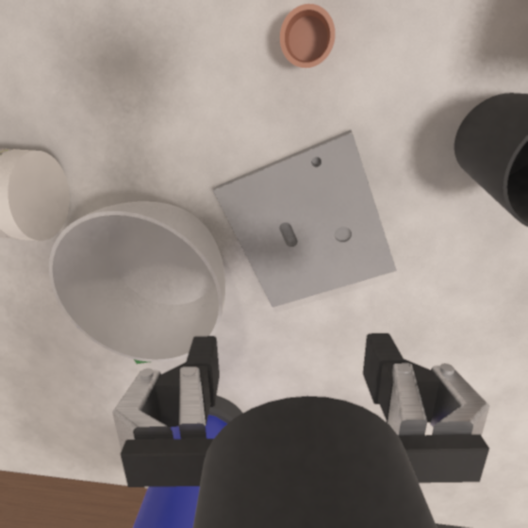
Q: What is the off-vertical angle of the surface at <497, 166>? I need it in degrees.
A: 2
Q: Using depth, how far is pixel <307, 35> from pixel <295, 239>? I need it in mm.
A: 140
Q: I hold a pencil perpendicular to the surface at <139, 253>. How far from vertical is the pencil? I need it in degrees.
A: 0
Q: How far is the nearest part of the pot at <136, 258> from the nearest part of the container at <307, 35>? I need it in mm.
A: 120
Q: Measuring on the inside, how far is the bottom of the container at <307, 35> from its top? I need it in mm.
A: 26
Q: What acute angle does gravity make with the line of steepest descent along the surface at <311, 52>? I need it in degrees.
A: 89
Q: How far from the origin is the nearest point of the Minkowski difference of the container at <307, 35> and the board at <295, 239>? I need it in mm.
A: 47
